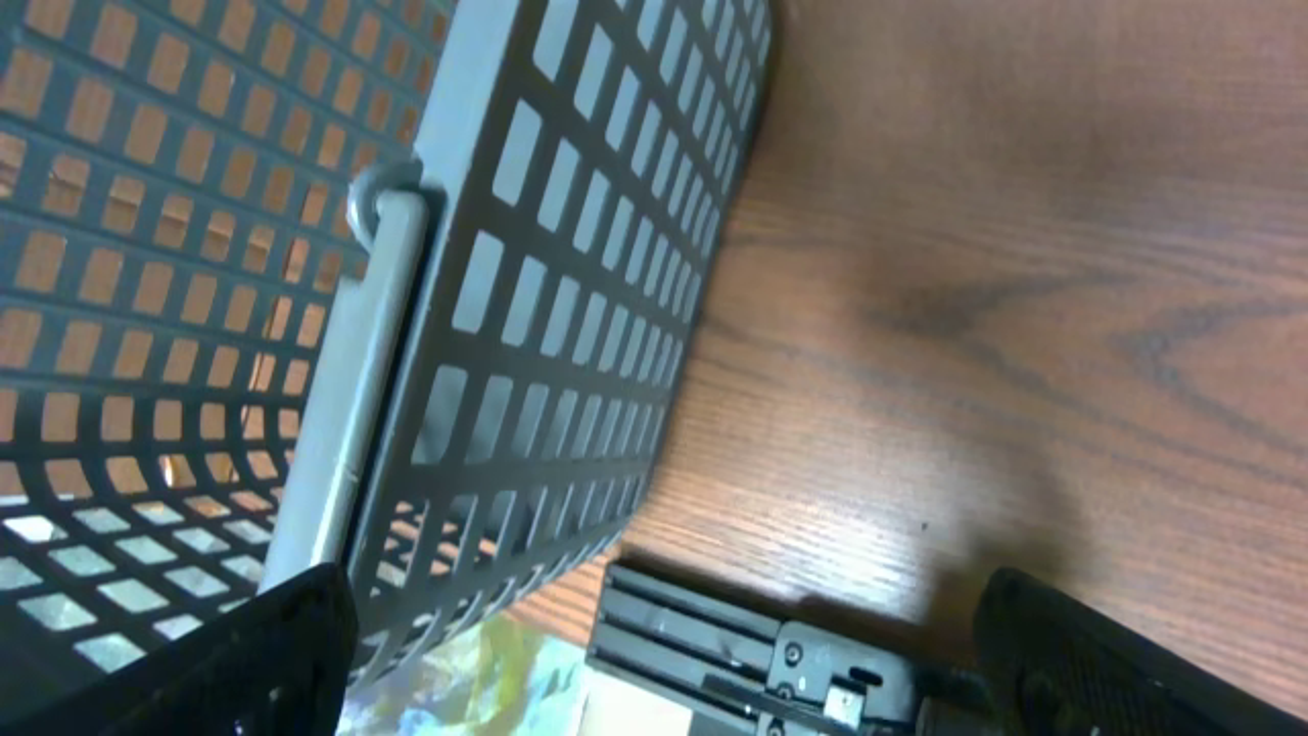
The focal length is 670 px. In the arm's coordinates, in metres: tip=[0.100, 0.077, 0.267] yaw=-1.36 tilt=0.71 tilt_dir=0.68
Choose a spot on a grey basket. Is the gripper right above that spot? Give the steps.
Grey basket: at (178, 248)
Spot straight below the gripper: (846, 516)
Gap right in the image ~ -0.272 m
Gap up in the image ~ 0.119 m
Image right, in the arm's axes = (cos(yaw), sin(yaw)) = (cos(-1.36), sin(-1.36)) = (0.209, -0.978)
Image up, in the arm's axes = (-sin(yaw), cos(yaw)) = (0.978, 0.209)
Move = gap right * image right + gap up * image up = -0.272 * (0.209, -0.978) + 0.119 * (0.978, 0.209) = (0.060, 0.291) m
Target = tip + move = (0.100, 0.077) + (0.060, 0.291) = (0.160, 0.368) m
Length of the move = sqrt(0.060**2 + 0.291**2) = 0.297 m
Lined up (within 0.02 m)? 0.297 >= 0.02, so no
